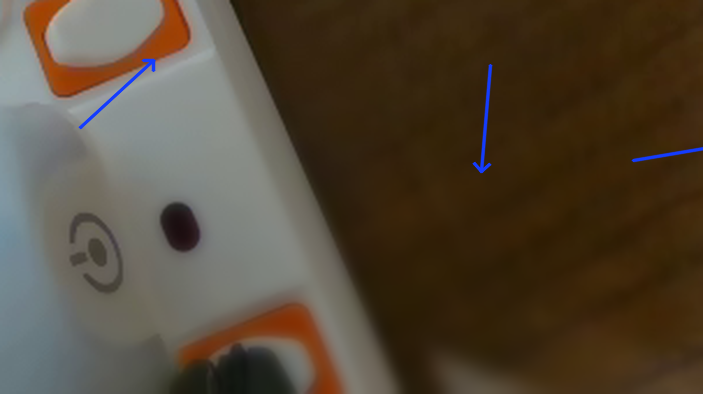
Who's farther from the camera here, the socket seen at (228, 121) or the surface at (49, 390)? The socket seen at (228, 121), by depth.
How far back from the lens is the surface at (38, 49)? Roughly 10.3 centimetres.
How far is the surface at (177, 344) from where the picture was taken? Close to 10.1 centimetres.
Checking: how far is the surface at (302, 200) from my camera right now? Approximately 11.5 centimetres.
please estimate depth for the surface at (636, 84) 11.2 centimetres from the camera.
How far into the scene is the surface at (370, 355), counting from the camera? The depth is 11.5 centimetres.
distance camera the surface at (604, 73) About 11.3 centimetres from the camera.
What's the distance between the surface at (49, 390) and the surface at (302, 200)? I'd say 5.0 centimetres.
